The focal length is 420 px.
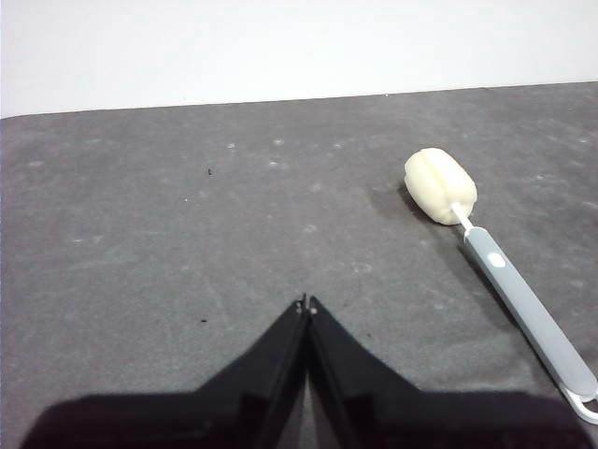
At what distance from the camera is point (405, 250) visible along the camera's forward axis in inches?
14.42

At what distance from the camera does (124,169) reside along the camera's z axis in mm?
505

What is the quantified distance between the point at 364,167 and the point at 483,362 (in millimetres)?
295

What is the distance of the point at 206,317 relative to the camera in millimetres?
297

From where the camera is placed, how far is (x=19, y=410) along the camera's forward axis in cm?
23.6

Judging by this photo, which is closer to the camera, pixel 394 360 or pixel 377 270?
pixel 394 360

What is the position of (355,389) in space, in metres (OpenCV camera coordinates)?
(0.009, 0.031, 0.079)

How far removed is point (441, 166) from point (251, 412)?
0.369m

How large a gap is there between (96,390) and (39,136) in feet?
1.598

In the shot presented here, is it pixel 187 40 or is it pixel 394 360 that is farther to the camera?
pixel 187 40

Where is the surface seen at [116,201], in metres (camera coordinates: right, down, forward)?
(-0.196, -0.024, 0.439)

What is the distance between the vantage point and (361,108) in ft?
2.308

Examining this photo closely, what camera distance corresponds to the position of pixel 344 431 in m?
0.076

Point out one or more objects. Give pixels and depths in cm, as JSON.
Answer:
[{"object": "cup brush", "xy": [495, 271], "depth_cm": 31.5}]

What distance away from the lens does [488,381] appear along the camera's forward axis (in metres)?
0.252

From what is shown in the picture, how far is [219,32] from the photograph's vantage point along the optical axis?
67.2 centimetres

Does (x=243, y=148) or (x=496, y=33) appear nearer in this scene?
(x=243, y=148)

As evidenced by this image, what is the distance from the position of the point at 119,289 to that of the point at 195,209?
0.414 ft
